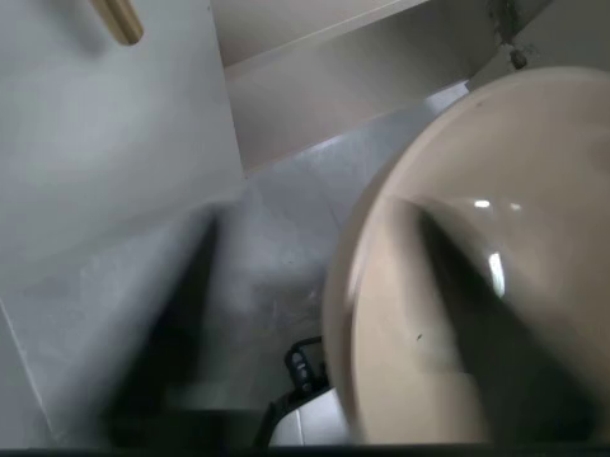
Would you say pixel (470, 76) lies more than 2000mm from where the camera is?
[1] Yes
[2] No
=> 2
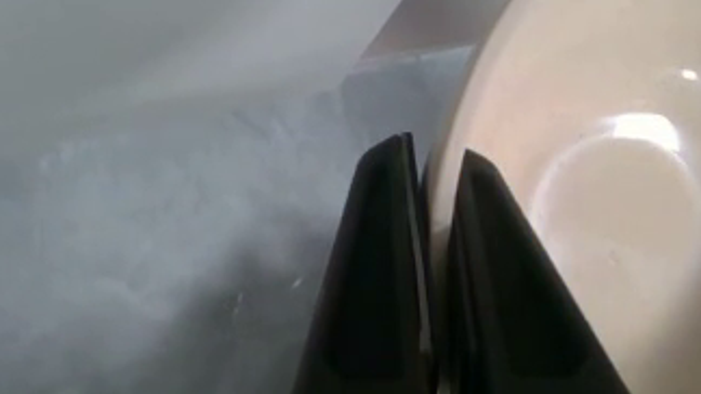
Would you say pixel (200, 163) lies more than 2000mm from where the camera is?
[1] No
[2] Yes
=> 1
